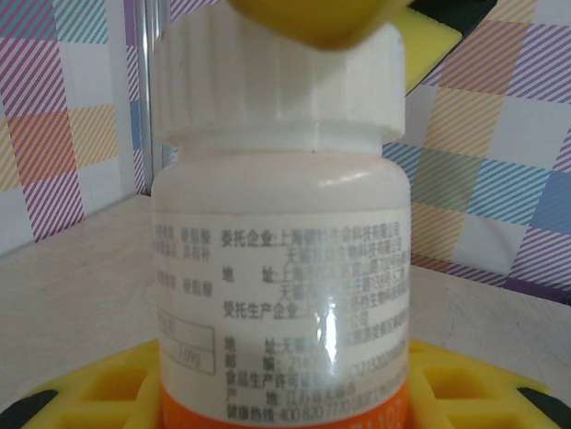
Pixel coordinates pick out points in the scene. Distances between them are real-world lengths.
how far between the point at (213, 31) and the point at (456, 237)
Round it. Roughly 60 cm.
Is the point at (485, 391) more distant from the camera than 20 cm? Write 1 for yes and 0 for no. 0
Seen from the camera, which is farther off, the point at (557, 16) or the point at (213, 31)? The point at (557, 16).
